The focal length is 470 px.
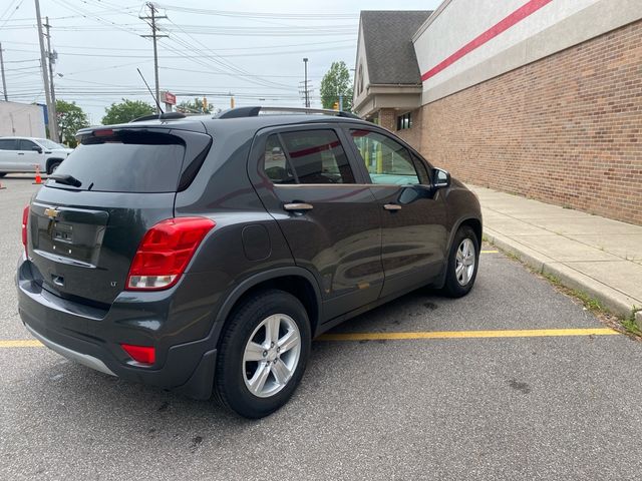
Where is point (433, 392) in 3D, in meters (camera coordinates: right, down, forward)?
(0.74, 0.99, 3.04)

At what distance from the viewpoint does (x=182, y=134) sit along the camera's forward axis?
2559 mm

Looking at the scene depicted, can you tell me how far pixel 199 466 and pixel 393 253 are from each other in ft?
6.84

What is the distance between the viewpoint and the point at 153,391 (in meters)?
3.11

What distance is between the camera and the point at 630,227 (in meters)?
7.52

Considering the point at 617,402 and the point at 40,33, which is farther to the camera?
the point at 40,33

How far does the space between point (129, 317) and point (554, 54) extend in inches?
430

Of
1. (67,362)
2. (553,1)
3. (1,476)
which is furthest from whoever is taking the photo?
(553,1)

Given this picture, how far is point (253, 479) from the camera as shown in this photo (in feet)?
7.45

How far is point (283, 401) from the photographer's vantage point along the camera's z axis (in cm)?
287

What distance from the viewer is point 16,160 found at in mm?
20859

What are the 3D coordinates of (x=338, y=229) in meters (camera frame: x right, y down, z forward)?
(0.12, -0.07, 3.15)

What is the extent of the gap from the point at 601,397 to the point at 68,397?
11.2 feet

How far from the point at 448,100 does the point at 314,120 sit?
16684 millimetres

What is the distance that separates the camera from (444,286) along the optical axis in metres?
4.69

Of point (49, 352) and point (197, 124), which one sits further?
point (49, 352)

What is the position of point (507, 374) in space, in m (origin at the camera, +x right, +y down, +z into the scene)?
(1.31, 0.94, 3.27)

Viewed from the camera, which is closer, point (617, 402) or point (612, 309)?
point (617, 402)

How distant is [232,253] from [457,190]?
287 cm

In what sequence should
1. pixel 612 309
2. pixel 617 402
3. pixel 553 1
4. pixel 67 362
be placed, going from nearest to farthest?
pixel 617 402 → pixel 67 362 → pixel 612 309 → pixel 553 1

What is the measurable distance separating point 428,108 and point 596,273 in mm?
17842

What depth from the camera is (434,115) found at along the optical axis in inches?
807

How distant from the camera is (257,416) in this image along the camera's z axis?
2.72 m
